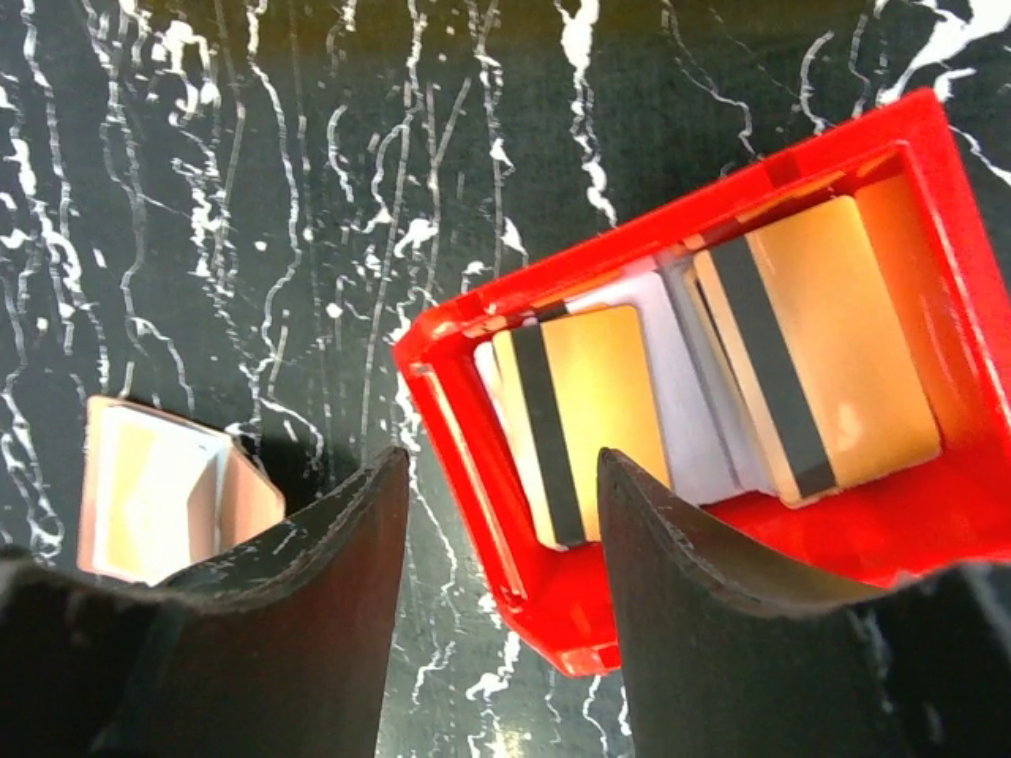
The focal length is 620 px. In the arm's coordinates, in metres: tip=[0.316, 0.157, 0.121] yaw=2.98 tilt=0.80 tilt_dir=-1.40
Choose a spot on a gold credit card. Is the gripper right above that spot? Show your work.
Gold credit card: pixel (574, 371)
Where the gripper would land: (580, 412)
Offset right in the image ≈ -0.002 m
Offset up in the image ≈ 0.015 m
Image right, in the arm's axes = (cos(yaw), sin(yaw)) = (cos(2.98), sin(2.98)) = (-0.987, 0.161)
Image up, in the arm's axes = (-sin(yaw), cos(yaw)) = (-0.161, -0.987)
Move = offset right * image right + offset up * image up = -0.002 * (-0.987, 0.161) + 0.015 * (-0.161, -0.987) = (0.000, -0.015) m
Goal = tip + move = (0.316, 0.157) + (0.000, -0.015) = (0.316, 0.142) m
Length of the move = sqrt(0.000^2 + (-0.015)^2) = 0.015 m
Lined up (within 0.02 m)? 0.015 < 0.02, so yes
